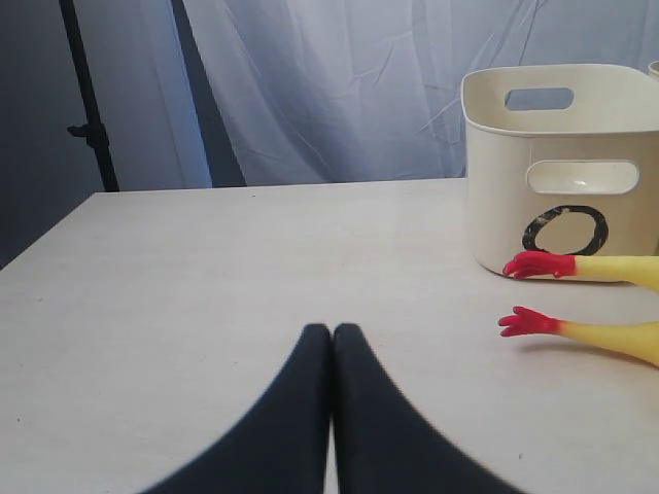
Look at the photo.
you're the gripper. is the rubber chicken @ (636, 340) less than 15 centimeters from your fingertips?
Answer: no
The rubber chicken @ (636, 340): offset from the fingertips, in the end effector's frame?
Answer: right: 20.9 centimeters, then down: 12.5 centimeters, then forward: 19.9 centimeters
